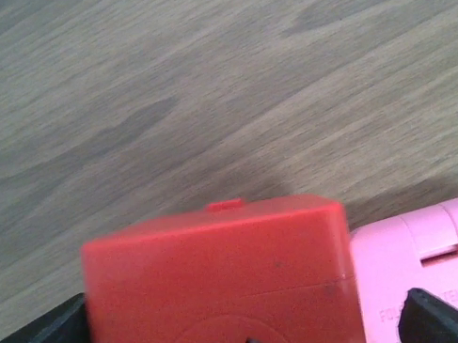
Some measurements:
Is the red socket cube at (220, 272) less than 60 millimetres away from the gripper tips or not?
Yes
